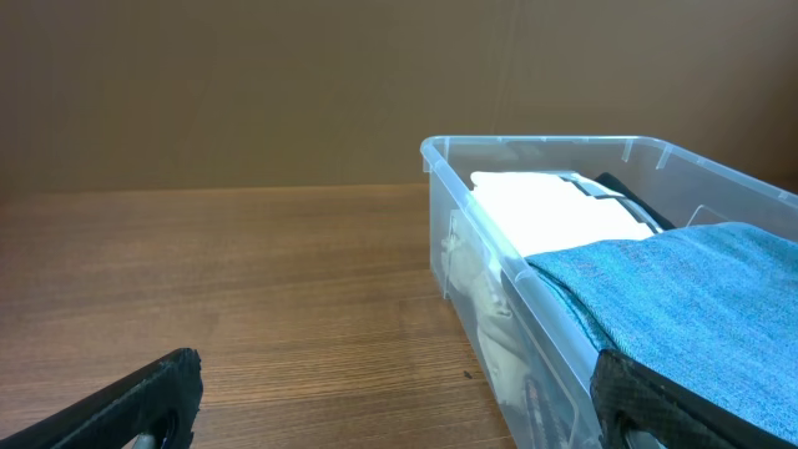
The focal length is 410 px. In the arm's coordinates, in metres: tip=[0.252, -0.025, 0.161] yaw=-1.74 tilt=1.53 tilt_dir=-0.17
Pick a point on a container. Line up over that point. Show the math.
Container: at (702, 193)
Where the gripper would land: below the image
Offset right in the image ≈ 0.299 m
Offset up in the image ≈ 0.296 m
Image right, in the arm's axes = (cos(yaw), sin(yaw)) = (cos(-1.74), sin(-1.74)) = (-0.168, -0.986)
Image up, in the arm's axes = (-sin(yaw), cos(yaw)) = (0.986, -0.168)
Move = offset right · image right + offset up · image up = 0.299 · (-0.168, -0.986) + 0.296 · (0.986, -0.168) = (0.242, -0.345) m
Target = tip + move = (0.252, -0.025) + (0.242, -0.345) = (0.494, -0.370) m
Length of the move = √(0.242² + (-0.345)²) = 0.421 m
Lined up already (within 0.02 m)? 0.421 ≥ 0.02, so no
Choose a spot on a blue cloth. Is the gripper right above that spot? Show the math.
Blue cloth: at (680, 297)
Where the gripper would land: below the image
Offset right in the image ≈ 0.160 m
Offset up in the image ≈ 0.111 m
Image right, in the arm's axes = (cos(yaw), sin(yaw)) = (cos(-1.74), sin(-1.74)) = (-0.168, -0.986)
Image up, in the arm's axes = (-sin(yaw), cos(yaw)) = (0.986, -0.168)
Move = offset right · image right + offset up · image up = 0.160 · (-0.168, -0.986) + 0.111 · (0.986, -0.168) = (0.083, -0.176) m
Target = tip + move = (0.252, -0.025) + (0.083, -0.176) = (0.335, -0.201) m
Length of the move = √(0.083² + (-0.176)²) = 0.195 m
Lined up (within 0.02 m)? 0.195 ≥ 0.02, so no
